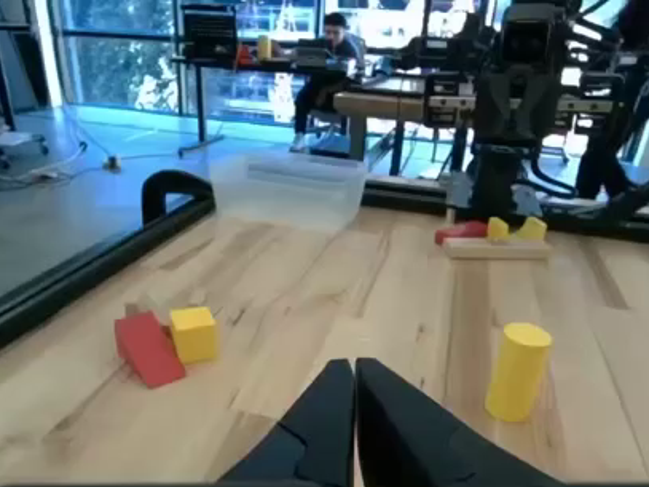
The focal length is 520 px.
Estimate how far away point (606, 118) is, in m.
0.498
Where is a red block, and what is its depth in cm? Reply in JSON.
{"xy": [145, 348], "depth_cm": 37.6}
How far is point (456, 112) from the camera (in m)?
0.554
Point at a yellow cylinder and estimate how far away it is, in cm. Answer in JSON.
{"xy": [517, 374], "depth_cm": 32.7}
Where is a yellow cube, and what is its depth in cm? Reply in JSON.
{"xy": [192, 321], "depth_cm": 38.2}
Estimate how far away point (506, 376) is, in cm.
33.3
